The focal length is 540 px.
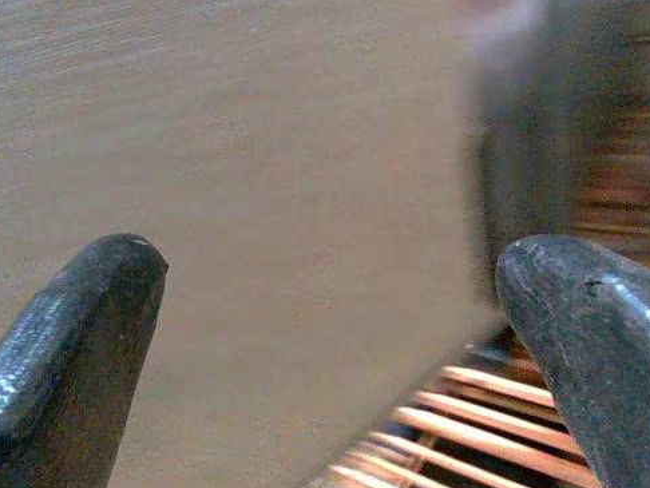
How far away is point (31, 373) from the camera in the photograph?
0.193 ft

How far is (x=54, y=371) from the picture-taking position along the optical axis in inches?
2.36

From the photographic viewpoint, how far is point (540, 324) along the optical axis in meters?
0.089

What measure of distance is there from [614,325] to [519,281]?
23 mm

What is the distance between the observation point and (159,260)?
0.100 metres

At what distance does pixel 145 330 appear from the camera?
0.093m

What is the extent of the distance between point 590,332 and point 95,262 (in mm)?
72

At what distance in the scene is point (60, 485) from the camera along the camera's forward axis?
6.3cm

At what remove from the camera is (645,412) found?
69mm

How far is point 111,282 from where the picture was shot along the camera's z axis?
77mm

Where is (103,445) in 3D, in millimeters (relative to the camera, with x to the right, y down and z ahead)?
(-31, 28, 74)

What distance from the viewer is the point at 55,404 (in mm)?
60

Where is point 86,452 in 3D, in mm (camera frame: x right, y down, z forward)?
(-31, 27, 68)

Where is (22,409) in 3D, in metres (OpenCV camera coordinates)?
(-0.033, 0.018, 0.057)
